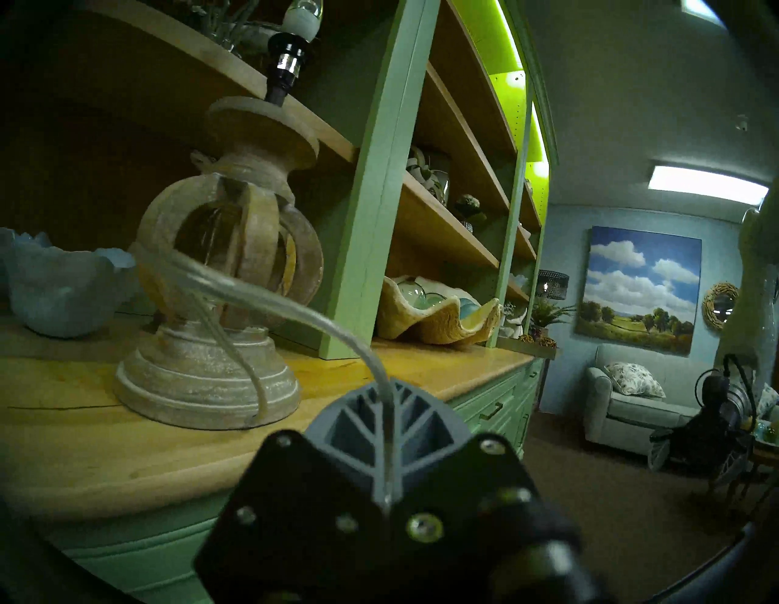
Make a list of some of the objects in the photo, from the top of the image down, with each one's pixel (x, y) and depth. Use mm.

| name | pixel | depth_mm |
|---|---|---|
| wooden table lamp | [278, 157] | 220 |
| green wooden hutch | [385, 243] | 495 |
| dark lampshade | [552, 285] | 3064 |
| landscape painting | [641, 288] | 2660 |
| giant clam shell bowl | [420, 309] | 783 |
| green potted plant | [545, 313] | 2831 |
| patterned throw pillow | [628, 379] | 2263 |
| light gray sofa | [612, 418] | 2085 |

